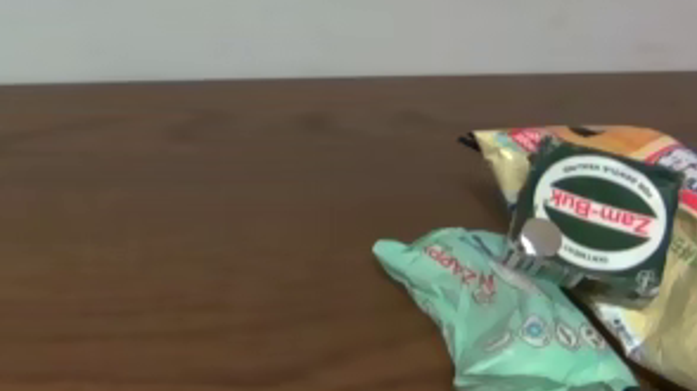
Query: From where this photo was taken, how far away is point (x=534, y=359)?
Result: Looks like 12.9 inches.
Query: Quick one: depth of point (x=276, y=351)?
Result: Roughly 13.9 inches.
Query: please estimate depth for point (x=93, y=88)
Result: It's roughly 23.0 inches from the lens.
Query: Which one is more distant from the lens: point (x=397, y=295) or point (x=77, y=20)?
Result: My answer is point (x=77, y=20).
